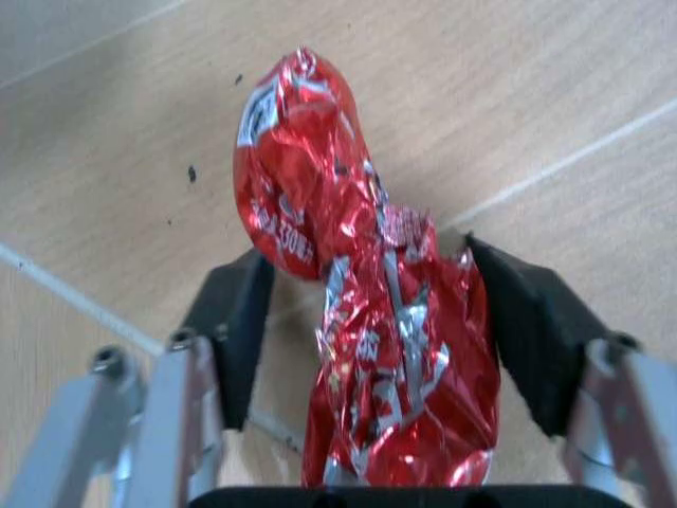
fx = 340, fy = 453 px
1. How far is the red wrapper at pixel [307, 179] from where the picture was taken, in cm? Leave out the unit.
10.3
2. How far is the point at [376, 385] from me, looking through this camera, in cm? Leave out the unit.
9.9
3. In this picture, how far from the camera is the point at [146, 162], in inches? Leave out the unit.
5.9
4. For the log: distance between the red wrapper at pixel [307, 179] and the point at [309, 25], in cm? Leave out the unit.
8.9
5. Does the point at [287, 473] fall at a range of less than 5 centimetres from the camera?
no
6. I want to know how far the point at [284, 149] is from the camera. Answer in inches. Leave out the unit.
4.0
